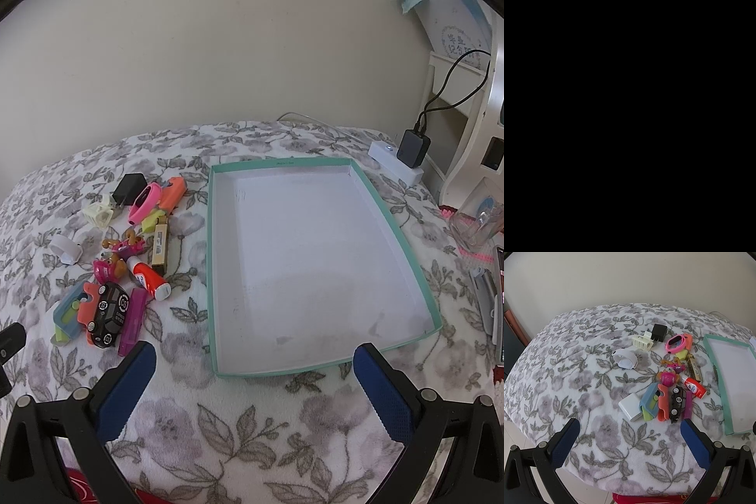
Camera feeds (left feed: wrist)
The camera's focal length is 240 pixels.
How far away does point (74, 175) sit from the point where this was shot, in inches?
18.1 in
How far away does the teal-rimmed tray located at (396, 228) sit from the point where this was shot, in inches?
10.2 in
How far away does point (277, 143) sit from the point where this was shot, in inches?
17.2 in
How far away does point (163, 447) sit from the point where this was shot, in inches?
5.9 in
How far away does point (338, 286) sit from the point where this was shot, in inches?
9.6 in
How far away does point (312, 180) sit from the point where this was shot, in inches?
14.0 in
